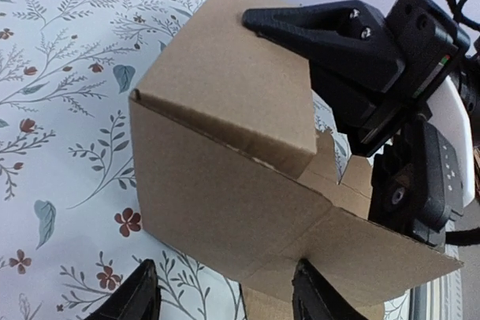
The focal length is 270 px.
Operator: Poking the floral cloth seen at (74, 24) so it moves away from the image's vertical centre line: left or right side? Answer in JSON.
Robot: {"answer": "right"}
Operator: Which side of the image has the floral cloth seen at (74, 24) in it, left or right? Answer in JSON.
Robot: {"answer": "left"}
